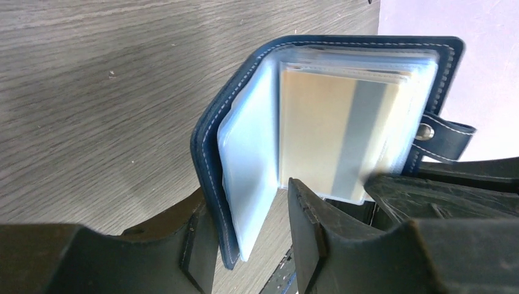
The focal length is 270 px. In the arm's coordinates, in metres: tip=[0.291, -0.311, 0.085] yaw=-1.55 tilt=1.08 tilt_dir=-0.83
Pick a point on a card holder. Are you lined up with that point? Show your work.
Card holder: at (319, 113)
Where the gripper would land if lowered vertically: (253, 180)
Gap right in the picture: about 0.011 m
Gap up in the picture: about 0.039 m
Picture right, in the arm's axes = (cos(yaw), sin(yaw)) = (cos(-1.55), sin(-1.55)) = (0.021, -1.000)
Picture up, in the arm's axes = (-sin(yaw), cos(yaw)) = (1.000, 0.021)
Move = gap right * picture right + gap up * picture up = 0.011 * (0.021, -1.000) + 0.039 * (1.000, 0.021) = (0.039, -0.010) m
Target = tip + move = (0.291, -0.311) + (0.039, -0.010) = (0.330, -0.321) m
Distance to move = sqrt(0.039^2 + (-0.010)^2) = 0.040 m
Lined up (within 0.02 m)? 0.040 >= 0.02, so no
